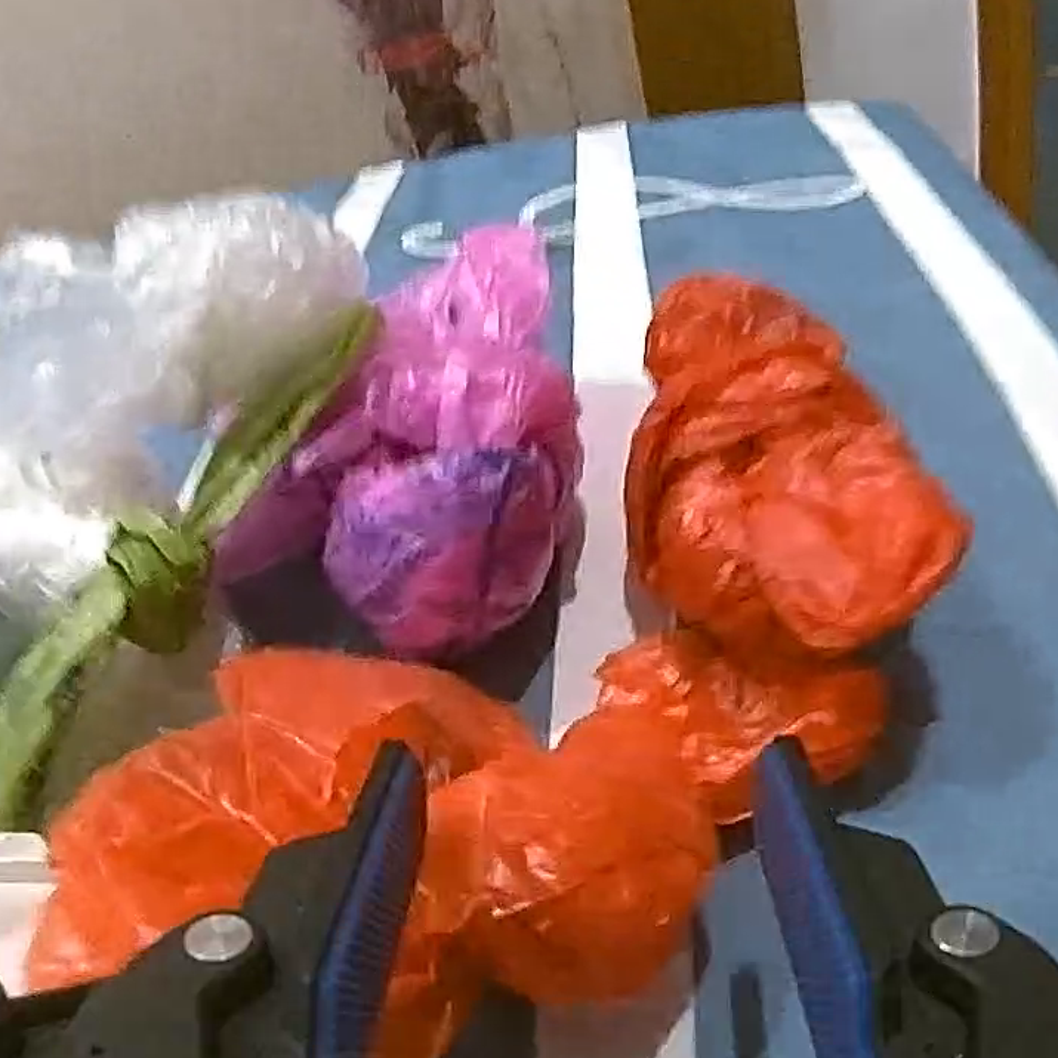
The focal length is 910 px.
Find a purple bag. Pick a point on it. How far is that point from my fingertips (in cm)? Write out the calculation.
Where the fingertips would meet: pixel (598, 792), depth ~ 12.9 cm
Purple bag: pixel (435, 481), depth ~ 18.1 cm
Forward = object depth - fingertip depth = 18.1 - 12.9 = 5.2 cm
Right of the fingertips ~ -3.2 cm
Down from the fingertips ~ -4.9 cm
Distance = sqrt(forward**2 + right**2 + down**2) = sqrt(5.2**2 + (-3.2)**2 + (-4.9)**2) = 7.8 cm
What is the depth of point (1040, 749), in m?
0.17
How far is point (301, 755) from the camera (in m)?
0.14
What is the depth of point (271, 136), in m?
0.87
